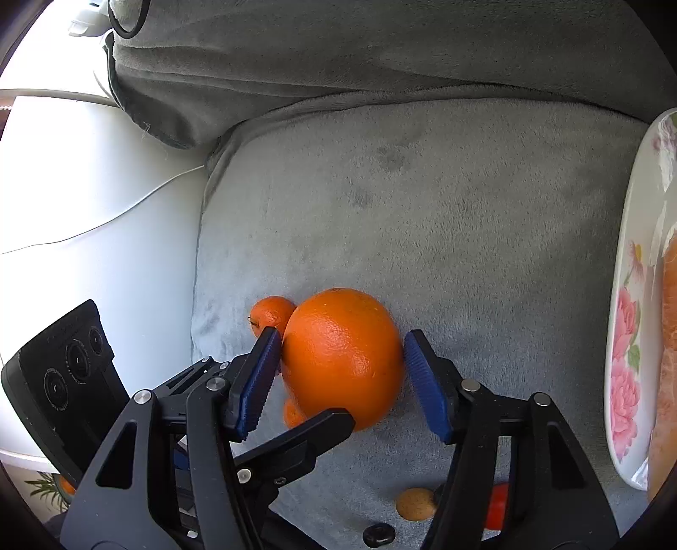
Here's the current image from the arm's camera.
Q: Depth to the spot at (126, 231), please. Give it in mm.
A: 265mm.
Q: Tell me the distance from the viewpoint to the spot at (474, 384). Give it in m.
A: 0.073m.
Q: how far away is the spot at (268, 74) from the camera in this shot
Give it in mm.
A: 132mm.
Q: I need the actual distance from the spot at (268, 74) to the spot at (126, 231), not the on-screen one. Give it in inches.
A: 11.4in.
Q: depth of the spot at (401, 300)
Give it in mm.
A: 140mm.
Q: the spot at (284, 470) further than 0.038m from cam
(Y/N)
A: Y.
